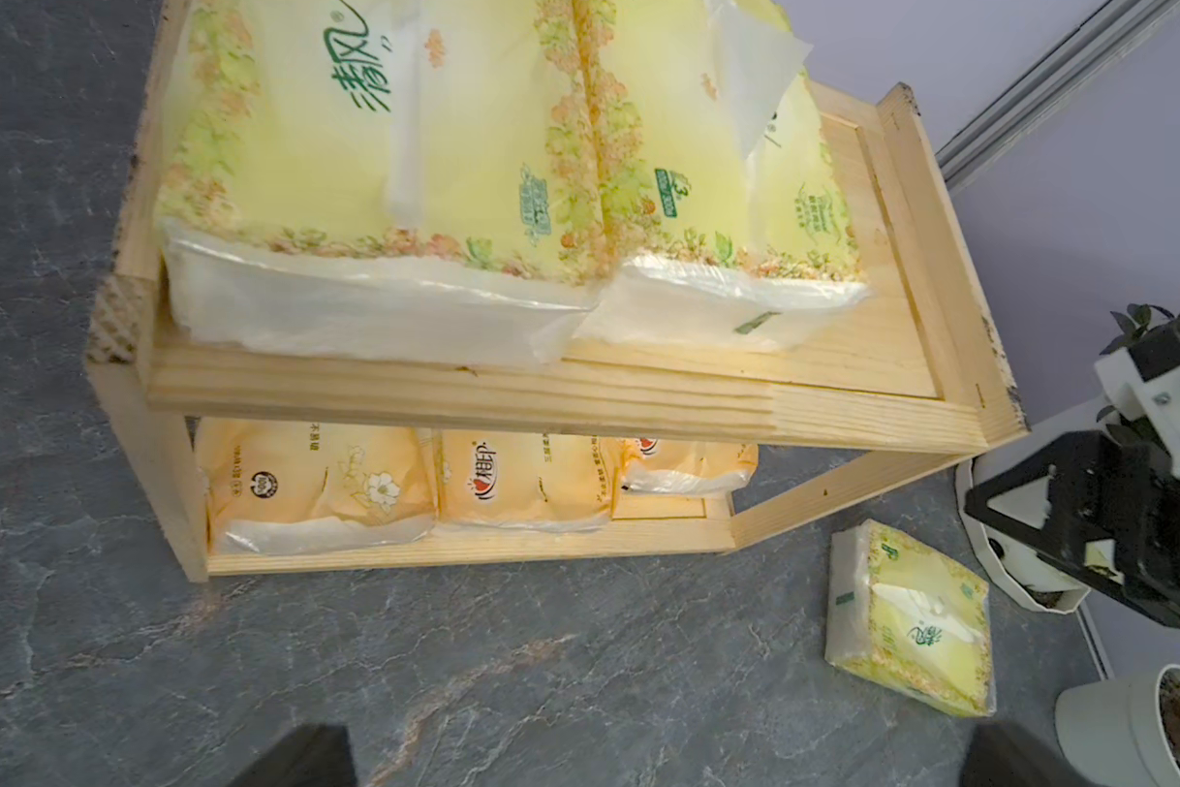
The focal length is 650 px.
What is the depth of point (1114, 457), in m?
0.33
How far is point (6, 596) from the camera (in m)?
0.28
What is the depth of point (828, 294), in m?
0.20
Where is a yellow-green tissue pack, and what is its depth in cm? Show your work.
Location: (905, 620)
Endpoints: (830, 584), (990, 649)
Span in the image = sqrt((990 - 830)^2 + (649 - 584)^2) = 173 px
True span: about 12.9 cm
Distance = focal length * true span / span in the image = 650 * 12.9 / 173 = 48.5 cm
